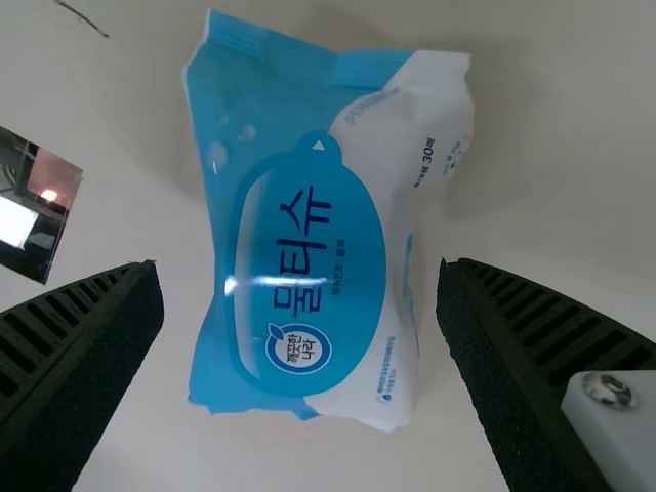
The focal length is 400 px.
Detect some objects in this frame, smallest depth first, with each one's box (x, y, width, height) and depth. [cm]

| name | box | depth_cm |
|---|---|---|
| blue wet wipes pack | [183, 11, 291, 419] | 11.4 |
| square mirror | [0, 126, 82, 158] | 17.4 |

